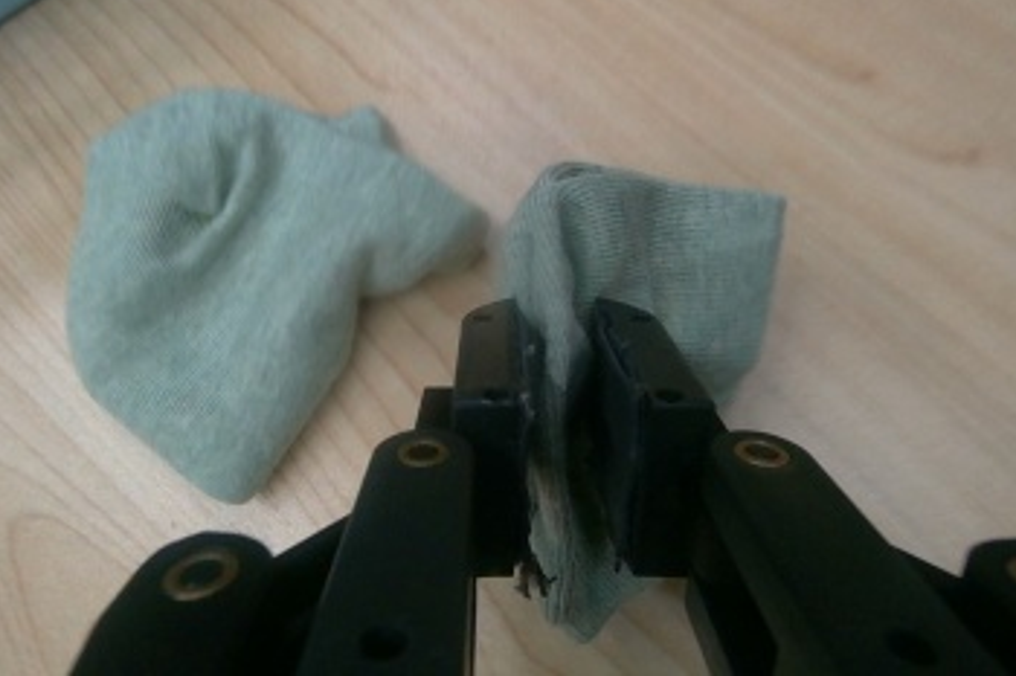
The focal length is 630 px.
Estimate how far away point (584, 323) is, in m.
0.095
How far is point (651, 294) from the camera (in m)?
0.098
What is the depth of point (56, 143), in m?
0.163
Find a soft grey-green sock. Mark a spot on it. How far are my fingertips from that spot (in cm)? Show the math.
Where the fingertips would meet: at (542, 364), depth ≈ 11.2 cm
Soft grey-green sock: at (265, 219), depth ≈ 13.5 cm
Forward = object depth − fingertip depth = 13.5 − 11.2 = 2.3 cm
Right of the fingertips ≈ -5.8 cm
Down from the fingertips ≈ -3.0 cm
Total distance = √(forward² + right² + down²) = √(2.3² + (-5.8)² + (-3.0)²) = 6.9 cm
